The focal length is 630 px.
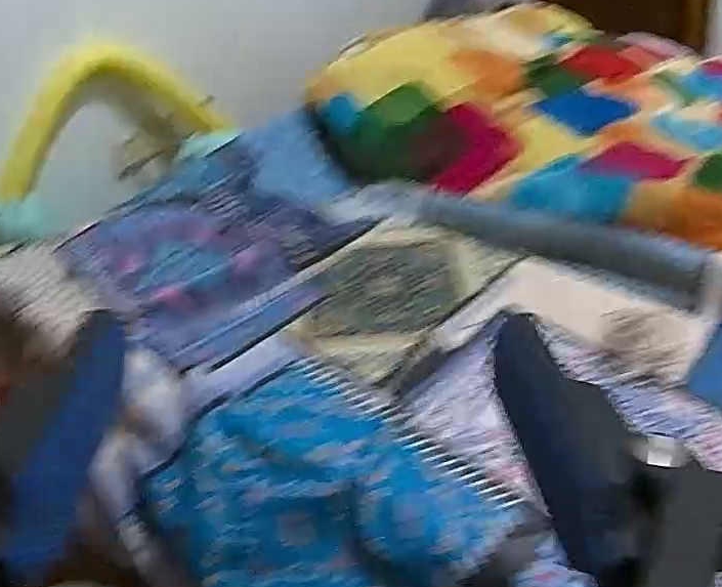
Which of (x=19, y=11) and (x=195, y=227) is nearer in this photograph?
(x=195, y=227)

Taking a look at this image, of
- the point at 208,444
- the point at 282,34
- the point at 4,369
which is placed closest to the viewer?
the point at 208,444

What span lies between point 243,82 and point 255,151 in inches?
32.24

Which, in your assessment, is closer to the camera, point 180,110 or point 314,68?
point 180,110

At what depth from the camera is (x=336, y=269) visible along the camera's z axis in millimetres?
660

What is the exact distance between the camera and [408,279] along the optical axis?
2.096 ft

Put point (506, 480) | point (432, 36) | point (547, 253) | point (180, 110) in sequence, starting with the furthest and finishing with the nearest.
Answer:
1. point (180, 110)
2. point (432, 36)
3. point (547, 253)
4. point (506, 480)

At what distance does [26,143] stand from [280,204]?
711mm

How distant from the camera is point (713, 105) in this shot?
0.944m

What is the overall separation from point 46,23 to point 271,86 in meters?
0.724

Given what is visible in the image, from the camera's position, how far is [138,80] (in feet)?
4.149

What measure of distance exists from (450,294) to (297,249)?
0.166 m

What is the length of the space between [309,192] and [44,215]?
20.25 inches

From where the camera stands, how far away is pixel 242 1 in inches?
58.00

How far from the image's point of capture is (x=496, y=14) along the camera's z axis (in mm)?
1208

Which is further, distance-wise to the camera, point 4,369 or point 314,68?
point 314,68

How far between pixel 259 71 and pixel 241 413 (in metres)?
1.334

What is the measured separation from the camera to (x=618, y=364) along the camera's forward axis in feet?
1.702

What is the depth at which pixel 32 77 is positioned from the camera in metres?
1.107

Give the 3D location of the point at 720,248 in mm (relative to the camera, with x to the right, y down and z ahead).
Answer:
(388, -30, 605)

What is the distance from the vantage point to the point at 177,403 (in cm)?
50.8

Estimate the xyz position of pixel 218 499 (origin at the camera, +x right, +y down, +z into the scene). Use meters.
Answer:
(-0.105, 0.162, 0.463)

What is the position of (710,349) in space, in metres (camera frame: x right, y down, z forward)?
(0.318, 0.065, 0.518)
